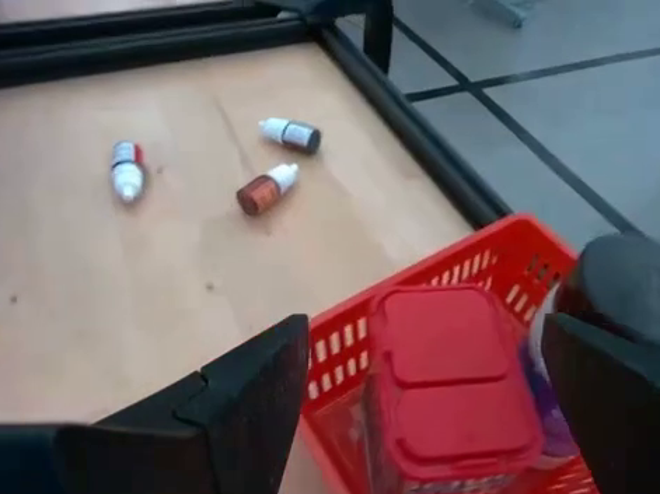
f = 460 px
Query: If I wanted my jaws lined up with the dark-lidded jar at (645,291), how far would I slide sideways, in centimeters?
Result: Right 6.8 centimetres
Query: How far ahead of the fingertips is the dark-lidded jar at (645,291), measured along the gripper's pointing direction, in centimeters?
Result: 2.6 centimetres
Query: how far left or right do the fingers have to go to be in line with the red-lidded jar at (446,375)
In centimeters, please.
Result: Right 1.0 centimetres
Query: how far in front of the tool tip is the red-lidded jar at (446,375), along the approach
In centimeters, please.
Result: 2.5 centimetres
